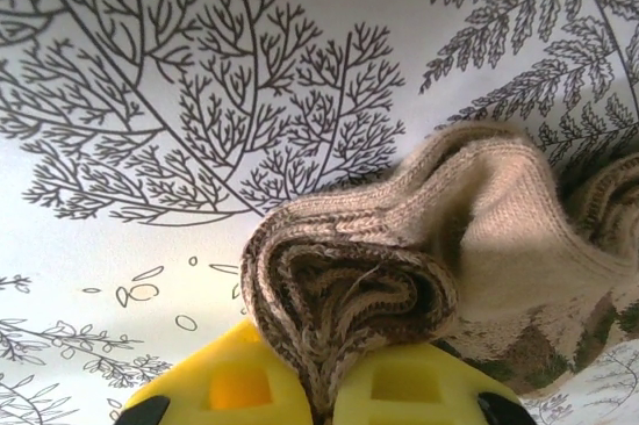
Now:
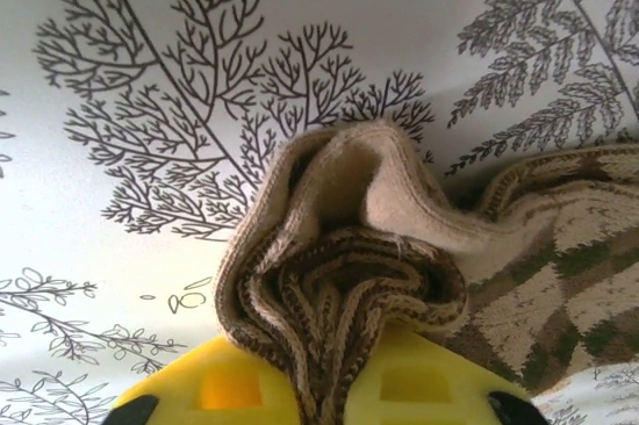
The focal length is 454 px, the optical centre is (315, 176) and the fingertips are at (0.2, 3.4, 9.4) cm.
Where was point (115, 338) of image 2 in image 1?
[60, 336]
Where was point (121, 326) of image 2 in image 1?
[65, 323]
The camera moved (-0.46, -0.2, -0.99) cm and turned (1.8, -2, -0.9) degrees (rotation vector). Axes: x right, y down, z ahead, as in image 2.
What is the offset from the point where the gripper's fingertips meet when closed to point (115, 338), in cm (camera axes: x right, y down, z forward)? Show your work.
In image 1: (60, 336)
Lens distortion: small
Without the rotation = (60, 336) rotated by (-1.8, 2, 0.9) degrees = (75, 345)
Disparity in x = 75 − 115 = -40 px
Pixels from centre = 75 − 315 = -240 px
Depth = (focal length × move right − pixels from centre × move ahead) ÷ disparity = (454 × (-0.46) − (-240) × (-0.99)) ÷ (-40) = (-208.84 − 237.6) ÷ (-40) = -446.44 ÷ (-40) = 11.2 cm
Right of the camera = (x − centre x) × depth ÷ focal length = (115 − 315) × 11.2 ÷ 454 = -4.9 cm
Down from the camera = (y − centre y) × depth ÷ focal length = (338 − 176) × 11.2 ÷ 454 = 4.0 cm
Offset = (right, down, depth) − fingertips = (-4.9, 4.0, 11.2) − (0.2, 3.4, 9.4) = (-5.1, 0.6, 1.8) cm
Is that point where the fingertips would close? no
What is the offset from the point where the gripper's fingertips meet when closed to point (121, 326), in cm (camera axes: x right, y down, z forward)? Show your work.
In image 1: (65, 323)
Lens distortion: small
Without the rotation = (65, 323) rotated by (-1.8, 2, 0.9) degrees = (80, 332)
Disparity in x = 80 − 121 = -41 px
Pixels from centre = 80 − 315 = -235 px
Depth = (focal length × move right − pixels from centre × move ahead) ÷ disparity = (454 × (-0.46) − (-235) × (-0.99)) ÷ (-41) = (-208.84 − 232.65) ÷ (-41) = -441.49 ÷ (-41) = 10.8 cm
Right of the camera = (x − centre x) × depth ÷ focal length = (121 − 315) × 10.8 ÷ 454 = -4.6 cm
Down from the camera = (y − centre y) × depth ÷ focal length = (326 − 176) × 10.8 ÷ 454 = 3.6 cm
Offset = (right, down, depth) − fingertips = (-4.6, 3.6, 10.8) − (0.2, 3.4, 9.4) = (-4.8, 0.2, 1.4) cm
Is that point where the fingertips would close? maybe
